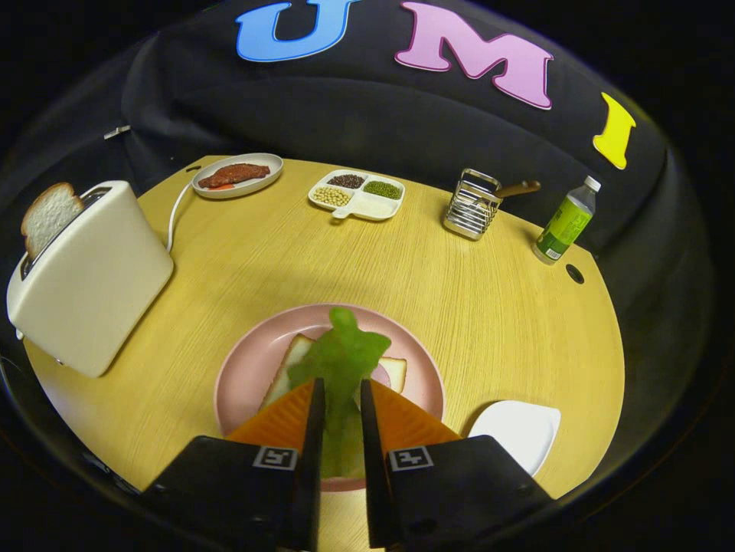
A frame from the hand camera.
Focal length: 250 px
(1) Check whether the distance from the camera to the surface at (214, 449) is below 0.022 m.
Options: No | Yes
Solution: No
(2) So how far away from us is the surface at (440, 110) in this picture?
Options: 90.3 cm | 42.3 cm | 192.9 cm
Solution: 42.3 cm
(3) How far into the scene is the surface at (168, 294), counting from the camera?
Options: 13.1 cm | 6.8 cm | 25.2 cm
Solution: 25.2 cm
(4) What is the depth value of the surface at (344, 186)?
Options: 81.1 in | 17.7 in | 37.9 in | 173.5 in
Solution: 17.7 in
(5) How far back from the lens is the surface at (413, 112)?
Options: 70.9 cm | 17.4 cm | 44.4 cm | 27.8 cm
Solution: 44.4 cm
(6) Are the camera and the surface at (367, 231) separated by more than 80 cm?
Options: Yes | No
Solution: No
